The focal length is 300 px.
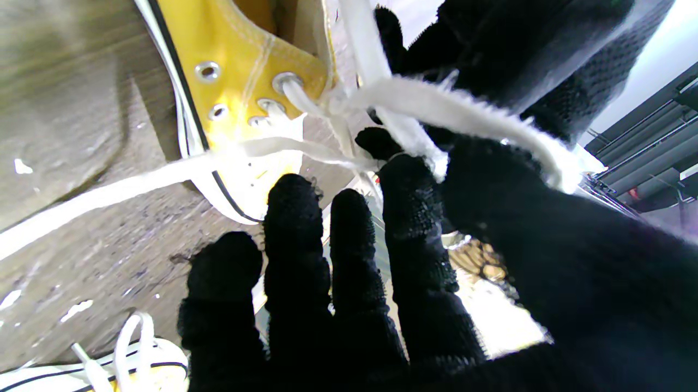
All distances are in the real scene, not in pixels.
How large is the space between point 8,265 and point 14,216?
2.9 cm

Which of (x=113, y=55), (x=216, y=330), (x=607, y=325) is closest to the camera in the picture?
(x=607, y=325)

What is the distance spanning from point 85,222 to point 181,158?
0.191ft

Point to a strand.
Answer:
(446, 111)

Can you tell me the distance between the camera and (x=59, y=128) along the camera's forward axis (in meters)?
0.114

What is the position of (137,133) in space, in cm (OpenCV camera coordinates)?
(-10.3, -3.3, 14.5)

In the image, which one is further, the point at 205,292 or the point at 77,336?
the point at 77,336

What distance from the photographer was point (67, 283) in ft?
0.544

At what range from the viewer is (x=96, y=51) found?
110 mm

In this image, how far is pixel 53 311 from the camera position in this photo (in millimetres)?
169

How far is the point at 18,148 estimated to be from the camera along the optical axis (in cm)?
10.7

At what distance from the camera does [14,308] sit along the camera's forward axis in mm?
146

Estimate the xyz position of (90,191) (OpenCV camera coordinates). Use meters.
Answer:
(-0.124, -0.004, 0.143)

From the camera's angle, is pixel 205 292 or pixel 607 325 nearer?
pixel 607 325

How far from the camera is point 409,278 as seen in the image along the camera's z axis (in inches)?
3.97

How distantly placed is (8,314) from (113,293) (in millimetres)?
62

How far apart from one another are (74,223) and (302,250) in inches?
5.15

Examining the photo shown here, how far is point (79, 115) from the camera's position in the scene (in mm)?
118
